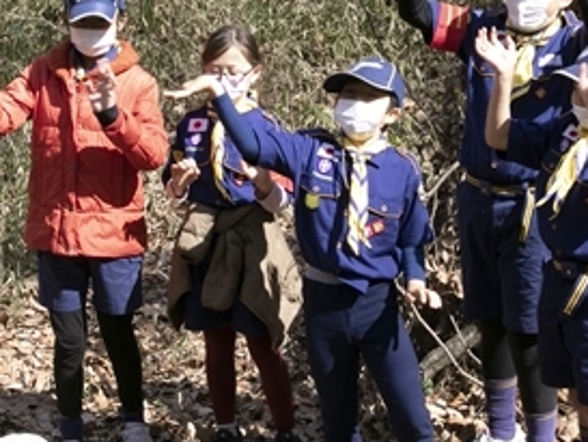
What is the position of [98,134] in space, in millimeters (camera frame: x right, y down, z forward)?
(-743, -326, 5632)

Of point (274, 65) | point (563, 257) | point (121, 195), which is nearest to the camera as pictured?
point (563, 257)

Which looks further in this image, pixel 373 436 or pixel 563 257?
pixel 373 436

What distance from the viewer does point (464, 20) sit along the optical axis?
17.9ft

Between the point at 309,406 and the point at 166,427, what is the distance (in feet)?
2.08

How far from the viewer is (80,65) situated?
18.6 feet

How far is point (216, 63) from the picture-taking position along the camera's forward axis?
5465 millimetres

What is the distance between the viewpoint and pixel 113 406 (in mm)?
6616

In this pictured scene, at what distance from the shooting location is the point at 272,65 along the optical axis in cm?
895

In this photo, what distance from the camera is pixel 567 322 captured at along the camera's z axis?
486 cm

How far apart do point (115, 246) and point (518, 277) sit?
153 centimetres

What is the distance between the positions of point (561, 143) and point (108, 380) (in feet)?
9.10

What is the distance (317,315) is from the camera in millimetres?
5101

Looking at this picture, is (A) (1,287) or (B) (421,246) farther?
(A) (1,287)

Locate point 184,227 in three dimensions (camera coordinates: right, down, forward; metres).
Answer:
(-0.42, 0.02, 5.70)

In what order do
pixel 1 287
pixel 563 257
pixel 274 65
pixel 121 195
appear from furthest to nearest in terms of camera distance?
pixel 274 65
pixel 1 287
pixel 121 195
pixel 563 257

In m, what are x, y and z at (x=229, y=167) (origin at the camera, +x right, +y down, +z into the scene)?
(-0.24, -0.20, 5.57)

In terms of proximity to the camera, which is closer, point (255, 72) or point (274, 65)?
point (255, 72)

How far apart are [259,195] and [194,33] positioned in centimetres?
389

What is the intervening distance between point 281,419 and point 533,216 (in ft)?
4.48

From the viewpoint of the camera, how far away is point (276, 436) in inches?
236

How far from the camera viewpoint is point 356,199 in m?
5.00

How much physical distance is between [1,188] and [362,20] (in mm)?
2484
